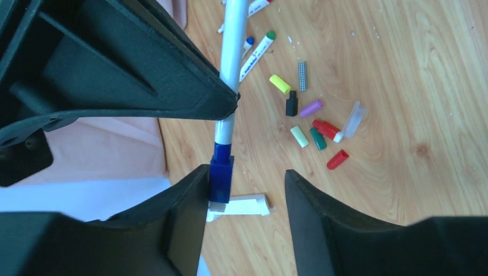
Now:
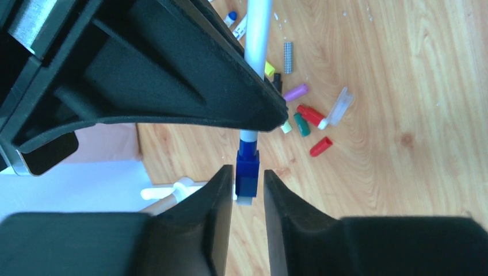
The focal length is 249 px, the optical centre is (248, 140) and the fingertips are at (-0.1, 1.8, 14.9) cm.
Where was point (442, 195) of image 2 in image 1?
[465, 205]
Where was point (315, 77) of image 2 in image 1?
[328, 93]
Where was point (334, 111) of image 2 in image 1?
[348, 124]
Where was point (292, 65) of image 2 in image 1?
[306, 82]
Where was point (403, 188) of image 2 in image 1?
[423, 200]
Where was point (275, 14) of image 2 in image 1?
[289, 37]
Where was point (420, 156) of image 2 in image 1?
[438, 166]
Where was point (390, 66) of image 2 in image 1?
[400, 80]
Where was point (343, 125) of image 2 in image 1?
[358, 138]
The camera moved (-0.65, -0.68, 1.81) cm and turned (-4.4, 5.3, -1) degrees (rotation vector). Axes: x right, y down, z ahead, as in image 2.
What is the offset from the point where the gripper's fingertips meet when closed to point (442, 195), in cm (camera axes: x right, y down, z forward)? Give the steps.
In image 1: (465, 205)
Lens distortion: small
Corrected for the turn = (465, 205) rotated by (4.4, -5.3, 1) degrees = (423, 184)
Shift in x = 423 − 442 = -19 px
Pixels from centre = 423 − 248 = 175 px
Depth = (focal length × move right − pixels from centre × move ahead) / shift = (249 × (-0.65) − 175 × 1.81) / (-19) = (-161.85 − 316.75) / (-19) = -478.6 / (-19) = 25.2 cm
Right of the camera ≈ 19.9 cm
Down from the camera ≈ 5.6 cm
From the fingertips = (right, down, depth) − fingertips = (19.9, 5.6, 25.2) − (-0.1, 1.8, 14.9) = (20.0, 3.8, 10.3) cm
Between the fingers? no
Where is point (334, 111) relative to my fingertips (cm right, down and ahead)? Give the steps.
In image 1: (348, 124)
Lens distortion: small
Corrected for the turn = (348, 124) rotated by (4.4, -5.3, 1) degrees = (323, 107)
Shift in x = 323 − 334 = -11 px
Pixels from centre = 323 − 248 = 75 px
Depth = (focal length × move right − pixels from centre × move ahead) / shift = (249 × (-0.65) − 75 × 1.81) / (-11) = (-161.85 − 135.75) / (-11) = -297.6 / (-11) = 27.1 cm
Right of the camera = (x − centre x) × depth / focal length = (334 − 248) × 27.1 / 249 = 9.4 cm
Down from the camera = (y − centre y) × depth / focal length = (111 − 140) × 27.1 / 249 = -3.2 cm
From the fingertips = (right, down, depth) − fingertips = (9.4, -3.2, 27.1) − (-0.1, 1.8, 14.9) = (9.5, -5.0, 12.2) cm
Between the fingers? no
